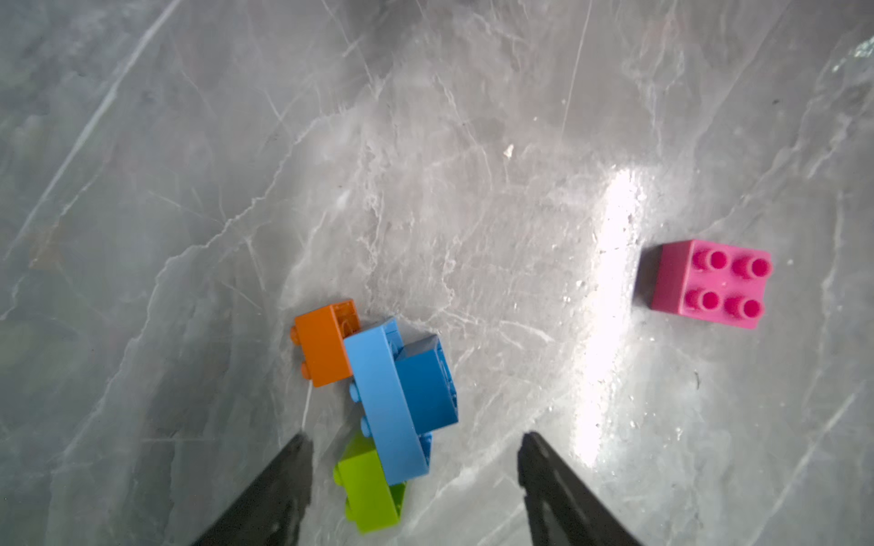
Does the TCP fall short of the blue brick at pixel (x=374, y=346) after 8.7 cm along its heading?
no
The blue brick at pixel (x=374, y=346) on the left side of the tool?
yes
